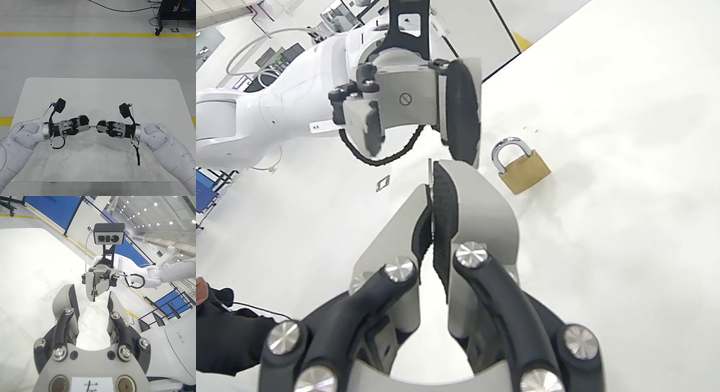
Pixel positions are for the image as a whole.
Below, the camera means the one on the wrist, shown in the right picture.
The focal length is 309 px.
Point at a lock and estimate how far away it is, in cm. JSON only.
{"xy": [522, 168], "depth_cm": 31.1}
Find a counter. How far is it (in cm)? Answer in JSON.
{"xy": [678, 114], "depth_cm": 25.7}
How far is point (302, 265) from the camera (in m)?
2.32
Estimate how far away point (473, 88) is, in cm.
18.9
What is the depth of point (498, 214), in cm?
9.4
